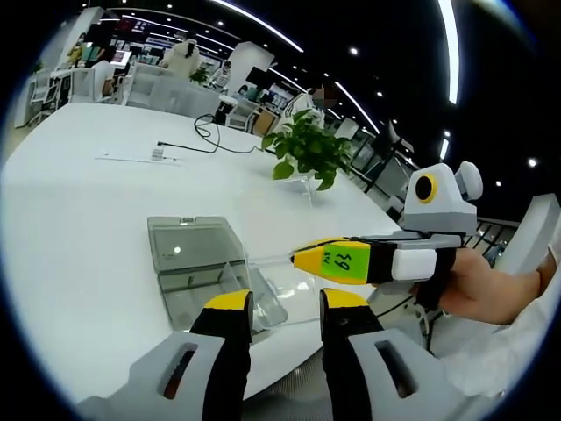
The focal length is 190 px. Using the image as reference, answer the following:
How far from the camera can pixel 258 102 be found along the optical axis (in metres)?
3.501

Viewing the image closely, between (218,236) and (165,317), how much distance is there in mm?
186

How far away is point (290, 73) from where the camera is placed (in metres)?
4.722

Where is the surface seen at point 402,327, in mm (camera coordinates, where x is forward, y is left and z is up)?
(214, -198, -197)

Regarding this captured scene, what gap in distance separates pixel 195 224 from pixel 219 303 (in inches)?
10.64

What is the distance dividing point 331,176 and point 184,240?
1.831ft

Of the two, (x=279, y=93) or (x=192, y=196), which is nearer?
(x=192, y=196)

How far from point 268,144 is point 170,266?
21.95 inches

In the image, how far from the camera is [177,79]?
0.752 m

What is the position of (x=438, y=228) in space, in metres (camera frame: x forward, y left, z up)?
(0.119, -0.134, -0.016)

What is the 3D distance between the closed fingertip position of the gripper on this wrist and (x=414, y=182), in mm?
158

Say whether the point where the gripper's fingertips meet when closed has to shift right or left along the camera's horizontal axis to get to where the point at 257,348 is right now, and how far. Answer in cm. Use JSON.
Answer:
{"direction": "left", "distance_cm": 4.5}

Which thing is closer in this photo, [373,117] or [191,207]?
[191,207]

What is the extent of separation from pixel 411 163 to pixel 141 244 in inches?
250.24

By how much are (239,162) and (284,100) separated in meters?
5.615

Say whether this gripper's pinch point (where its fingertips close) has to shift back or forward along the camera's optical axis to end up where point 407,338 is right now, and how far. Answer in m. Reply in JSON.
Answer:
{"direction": "back", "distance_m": 0.068}

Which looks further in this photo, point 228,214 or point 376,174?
point 376,174

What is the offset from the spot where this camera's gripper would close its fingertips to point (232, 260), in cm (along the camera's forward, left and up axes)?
(18.5, 9.3, -2.8)

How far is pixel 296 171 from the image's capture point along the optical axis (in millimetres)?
694

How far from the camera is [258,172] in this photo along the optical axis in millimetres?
744

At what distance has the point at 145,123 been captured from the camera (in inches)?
22.65

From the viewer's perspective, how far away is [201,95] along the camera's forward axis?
0.926 m

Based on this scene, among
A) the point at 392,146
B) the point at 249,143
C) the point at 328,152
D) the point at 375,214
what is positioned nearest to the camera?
the point at 328,152

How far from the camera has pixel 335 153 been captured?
2.116 feet

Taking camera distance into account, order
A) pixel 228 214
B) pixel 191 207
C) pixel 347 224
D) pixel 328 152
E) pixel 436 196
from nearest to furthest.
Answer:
pixel 436 196, pixel 191 207, pixel 228 214, pixel 328 152, pixel 347 224

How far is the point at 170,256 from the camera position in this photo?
9.35 inches

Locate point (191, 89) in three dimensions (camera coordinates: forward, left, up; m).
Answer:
(0.857, 0.576, 0.746)
